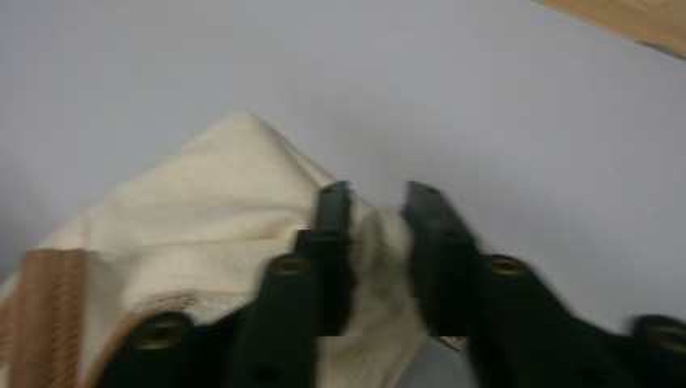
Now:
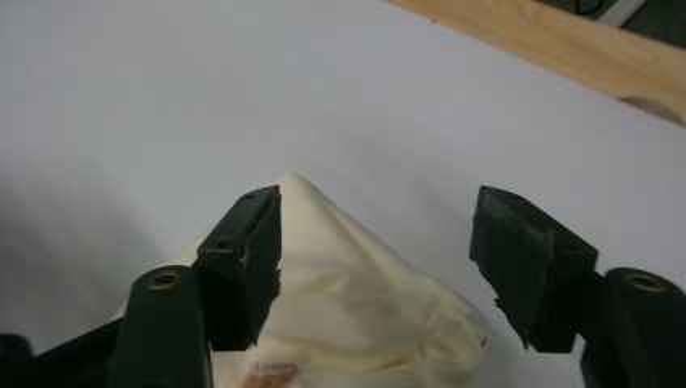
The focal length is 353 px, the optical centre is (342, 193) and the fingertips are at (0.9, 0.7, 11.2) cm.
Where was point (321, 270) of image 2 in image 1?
[272, 215]
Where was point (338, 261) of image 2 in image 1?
[294, 205]
